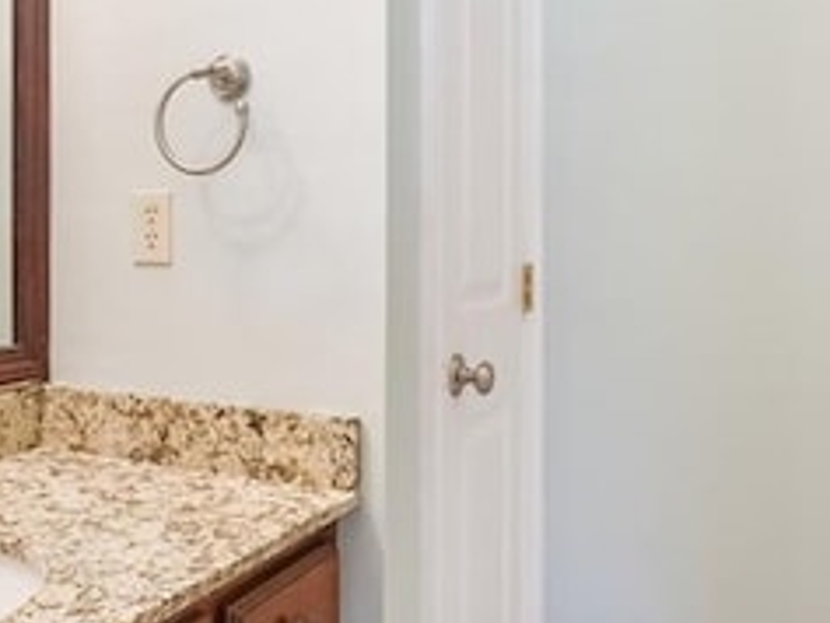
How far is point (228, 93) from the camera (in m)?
1.43
